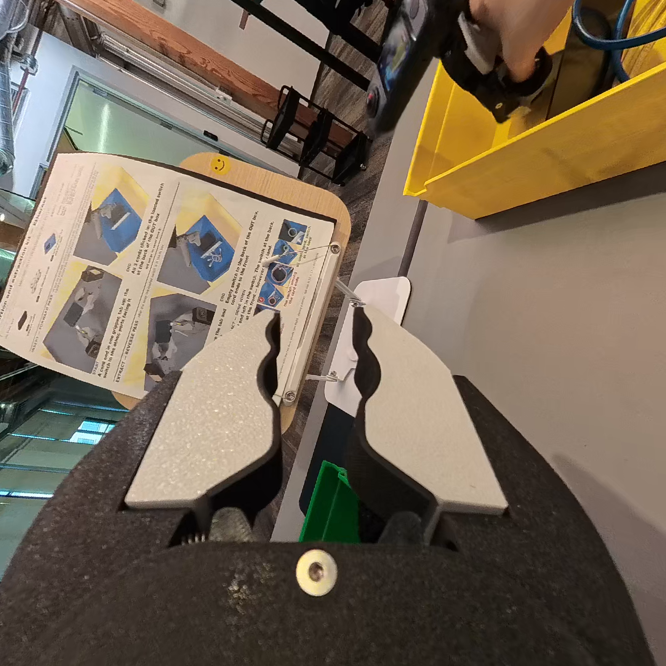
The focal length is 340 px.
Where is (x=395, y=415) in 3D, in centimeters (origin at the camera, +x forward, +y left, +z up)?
(8.1, -1.5, -2.0)

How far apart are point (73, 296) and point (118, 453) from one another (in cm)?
45.4

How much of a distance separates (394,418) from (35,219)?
24.24 inches

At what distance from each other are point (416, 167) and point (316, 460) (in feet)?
1.55

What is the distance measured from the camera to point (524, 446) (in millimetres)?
75

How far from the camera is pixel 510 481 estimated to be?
0.07 m

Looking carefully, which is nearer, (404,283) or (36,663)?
(36,663)

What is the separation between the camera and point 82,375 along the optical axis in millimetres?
405

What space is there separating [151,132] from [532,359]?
4.61m

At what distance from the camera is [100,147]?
3803 mm

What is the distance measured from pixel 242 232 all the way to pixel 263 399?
38.5 cm

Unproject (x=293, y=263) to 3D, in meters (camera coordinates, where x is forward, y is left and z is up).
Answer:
(0.431, 0.052, 0.089)

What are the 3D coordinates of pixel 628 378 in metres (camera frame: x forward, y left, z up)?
(0.252, -0.213, -0.033)

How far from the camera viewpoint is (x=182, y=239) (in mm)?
418

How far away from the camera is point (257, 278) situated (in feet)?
1.40

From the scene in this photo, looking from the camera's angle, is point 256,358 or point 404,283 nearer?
point 256,358

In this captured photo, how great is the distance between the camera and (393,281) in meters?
0.54

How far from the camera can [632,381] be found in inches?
9.83

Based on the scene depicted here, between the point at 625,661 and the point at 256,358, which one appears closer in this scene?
the point at 625,661

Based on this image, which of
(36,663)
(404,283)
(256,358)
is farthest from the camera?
(404,283)

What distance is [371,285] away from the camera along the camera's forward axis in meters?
0.59

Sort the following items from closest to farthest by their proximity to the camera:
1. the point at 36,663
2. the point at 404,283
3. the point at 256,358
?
the point at 36,663 < the point at 256,358 < the point at 404,283
